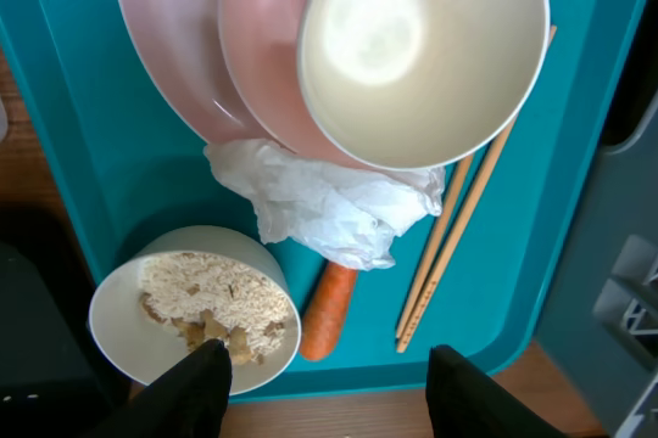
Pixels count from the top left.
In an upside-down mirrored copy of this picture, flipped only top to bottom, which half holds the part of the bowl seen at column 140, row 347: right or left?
left

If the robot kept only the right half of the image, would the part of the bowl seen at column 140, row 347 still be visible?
no

